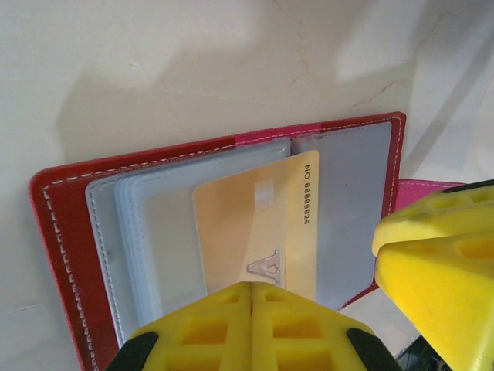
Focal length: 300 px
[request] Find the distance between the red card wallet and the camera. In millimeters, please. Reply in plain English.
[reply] Around 72 millimeters.
